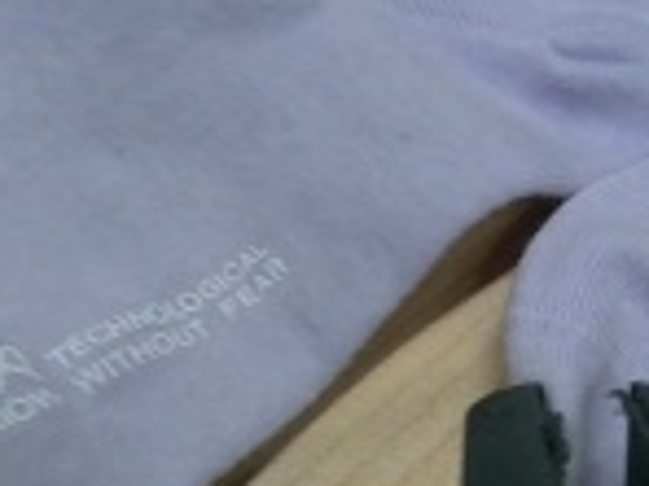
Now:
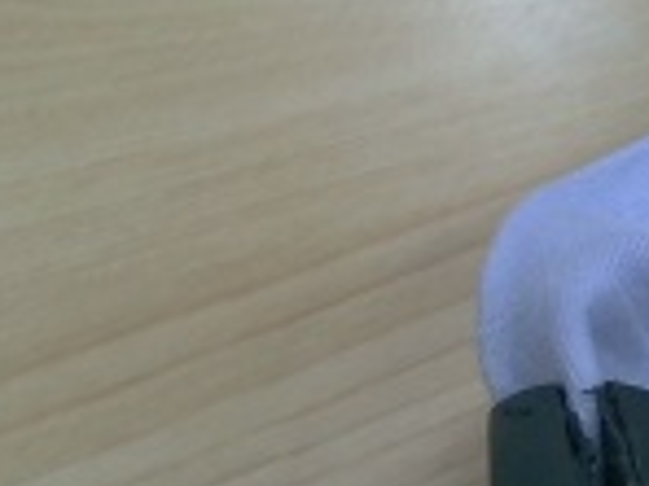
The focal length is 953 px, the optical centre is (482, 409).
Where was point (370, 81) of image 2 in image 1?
out of view
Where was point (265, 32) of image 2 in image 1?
out of view
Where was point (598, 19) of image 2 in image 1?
out of view
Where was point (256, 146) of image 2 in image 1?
out of view
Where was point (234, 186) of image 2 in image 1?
out of view
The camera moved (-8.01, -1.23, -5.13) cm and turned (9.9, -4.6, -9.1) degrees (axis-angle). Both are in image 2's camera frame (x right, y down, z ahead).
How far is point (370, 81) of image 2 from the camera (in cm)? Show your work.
Match in image 1: out of view, so can't triangulate
Depth by eye ≈ 21.6 cm
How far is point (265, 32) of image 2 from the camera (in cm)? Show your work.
Match in image 1: out of view, so can't triangulate
Depth by eye ≈ 22.1 cm
